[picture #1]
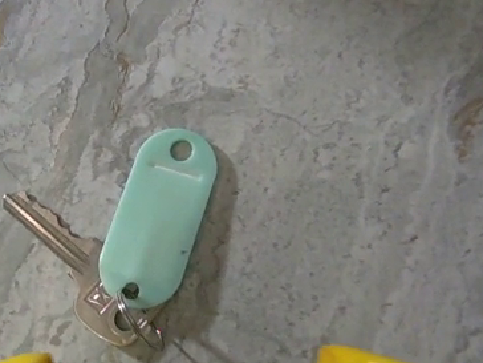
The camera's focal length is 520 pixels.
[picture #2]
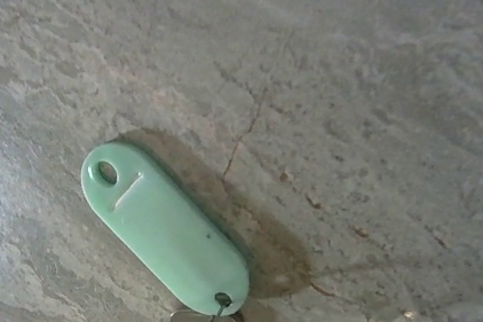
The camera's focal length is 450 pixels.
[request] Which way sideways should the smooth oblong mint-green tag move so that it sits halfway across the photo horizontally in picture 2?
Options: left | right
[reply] right
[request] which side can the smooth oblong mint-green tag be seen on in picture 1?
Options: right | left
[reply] left
